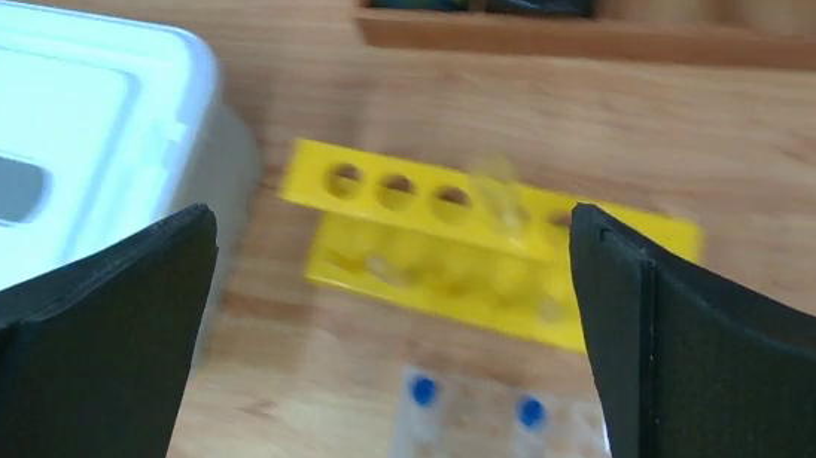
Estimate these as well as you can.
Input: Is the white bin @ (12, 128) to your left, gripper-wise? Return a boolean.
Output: true
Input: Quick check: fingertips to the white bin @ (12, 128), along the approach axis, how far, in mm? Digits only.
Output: 142
